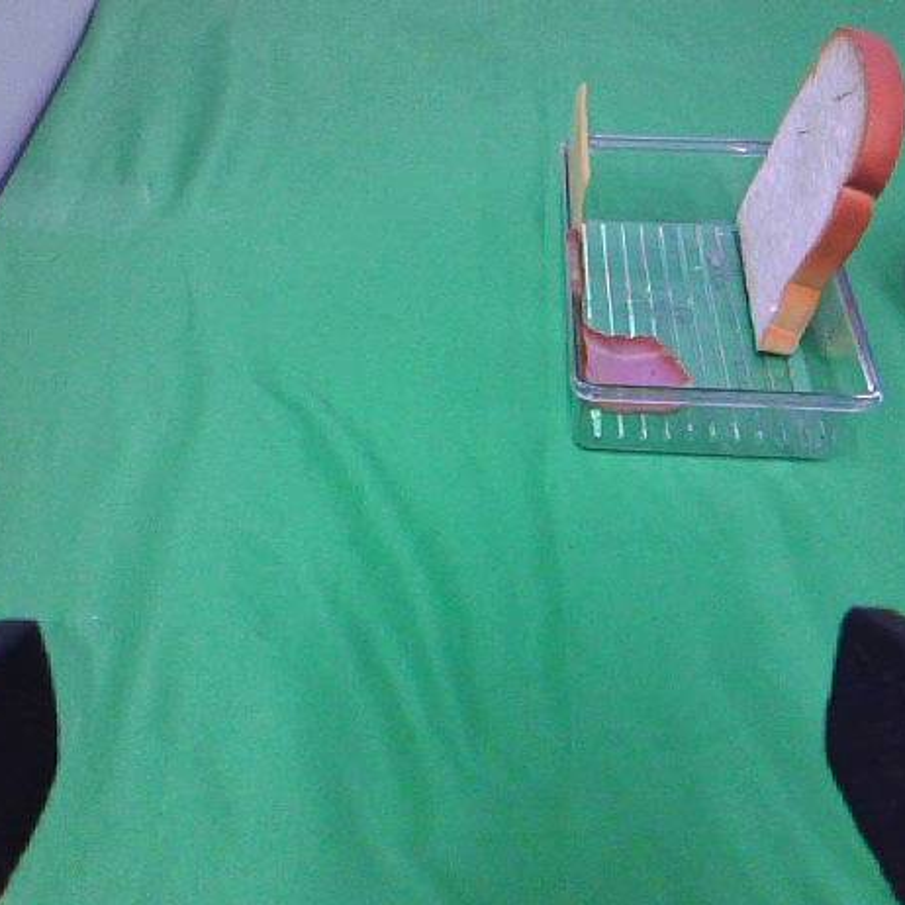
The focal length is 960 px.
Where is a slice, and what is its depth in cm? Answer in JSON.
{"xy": [808, 204], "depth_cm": 46.0}
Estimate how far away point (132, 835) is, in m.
0.345
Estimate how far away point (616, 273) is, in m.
0.540
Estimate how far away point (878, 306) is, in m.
0.526
